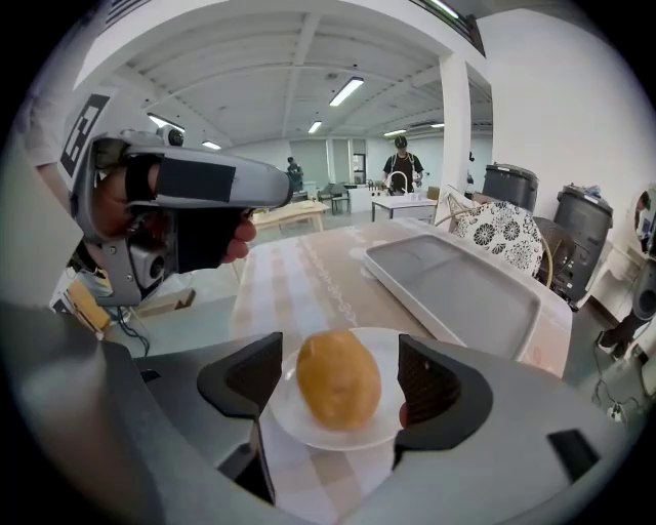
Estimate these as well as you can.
whats closer to the camera pixel (290, 258) or pixel (292, 368)
Answer: Pixel (292, 368).
At which pixel can you see the grey rectangular tray, and how far away, in metres?
Answer: (451, 287), 0.228 m
Which lies at a shorter distance from the camera: pixel (466, 273) or pixel (457, 242)?
Answer: Pixel (466, 273).
